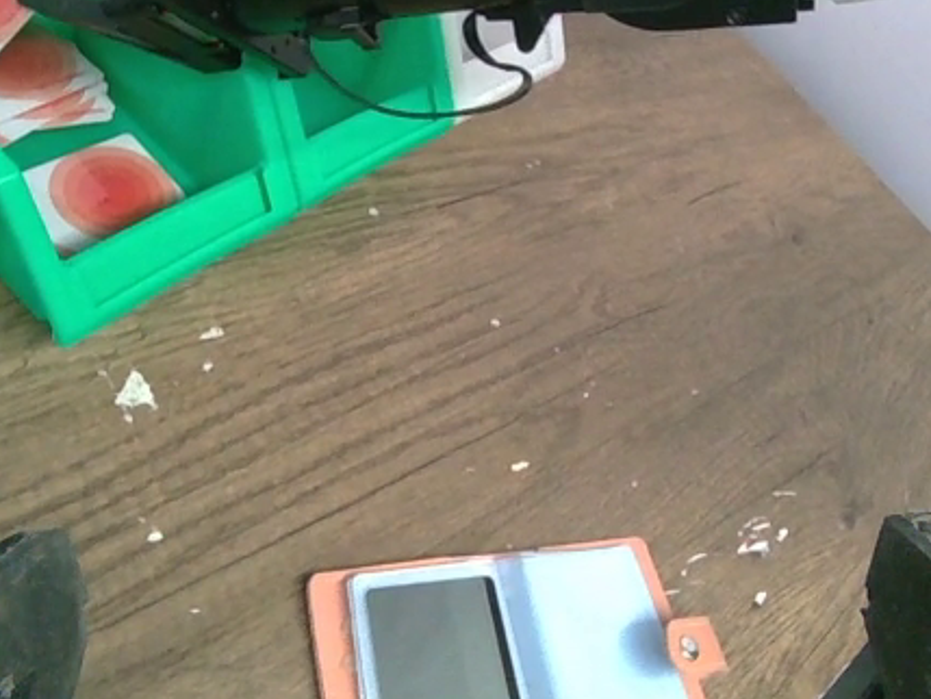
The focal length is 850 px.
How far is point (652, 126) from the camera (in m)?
0.607
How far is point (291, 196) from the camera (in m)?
0.378
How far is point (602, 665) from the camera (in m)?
0.333
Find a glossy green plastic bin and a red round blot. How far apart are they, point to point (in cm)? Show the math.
Glossy green plastic bin: at (257, 146), depth ≈ 36.8 cm
Red round blot: at (103, 185), depth ≈ 38.0 cm
Gap across the image ≈ 7.4 cm
Depth gap = 38.0 - 36.8 = 1.2 cm
Total distance = sqrt(gap across the image^2 + depth gap^2) = sqrt(7.4^2 + 1.2^2) = 7.5 cm
